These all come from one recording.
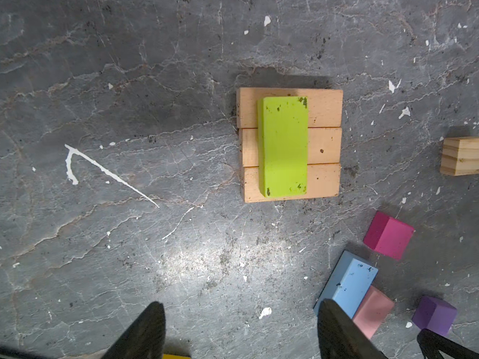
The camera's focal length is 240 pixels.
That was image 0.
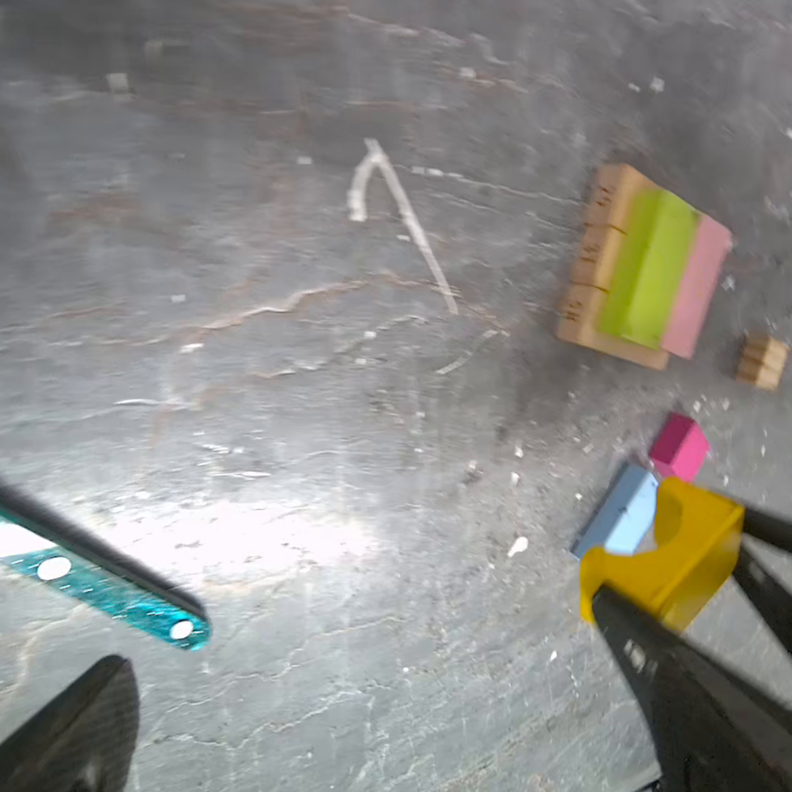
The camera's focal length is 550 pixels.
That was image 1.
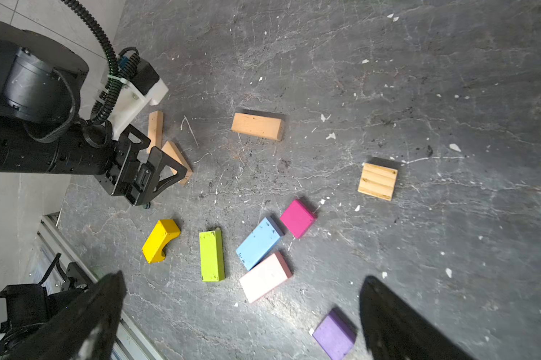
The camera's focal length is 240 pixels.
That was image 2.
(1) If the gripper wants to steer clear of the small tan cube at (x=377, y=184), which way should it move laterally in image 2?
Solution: left
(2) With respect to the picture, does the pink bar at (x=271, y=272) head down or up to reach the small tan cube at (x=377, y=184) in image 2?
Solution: up
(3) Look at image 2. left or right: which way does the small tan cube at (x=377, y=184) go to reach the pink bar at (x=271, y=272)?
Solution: left
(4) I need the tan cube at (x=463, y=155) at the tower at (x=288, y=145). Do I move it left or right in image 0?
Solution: left
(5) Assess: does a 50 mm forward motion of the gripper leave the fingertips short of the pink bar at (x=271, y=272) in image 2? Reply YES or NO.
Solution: YES
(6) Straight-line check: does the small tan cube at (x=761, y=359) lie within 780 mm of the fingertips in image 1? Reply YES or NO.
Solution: YES
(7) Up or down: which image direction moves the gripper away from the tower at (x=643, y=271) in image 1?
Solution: down
